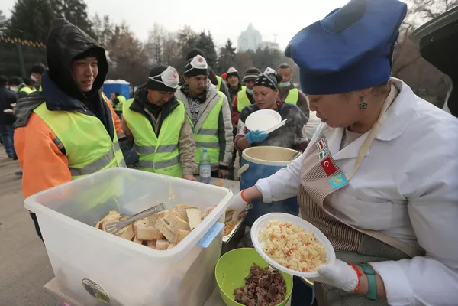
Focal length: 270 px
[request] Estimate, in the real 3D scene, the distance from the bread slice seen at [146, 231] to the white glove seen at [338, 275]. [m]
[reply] About 0.516 metres.
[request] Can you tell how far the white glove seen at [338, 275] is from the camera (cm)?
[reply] About 66.1 centimetres.
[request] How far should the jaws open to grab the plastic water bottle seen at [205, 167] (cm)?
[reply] About 6.4 centimetres.
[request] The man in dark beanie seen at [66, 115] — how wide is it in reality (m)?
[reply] About 0.405 metres.
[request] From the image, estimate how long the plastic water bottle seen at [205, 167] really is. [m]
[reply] About 0.197 metres.
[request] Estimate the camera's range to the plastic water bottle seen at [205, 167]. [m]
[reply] About 1.506 metres.
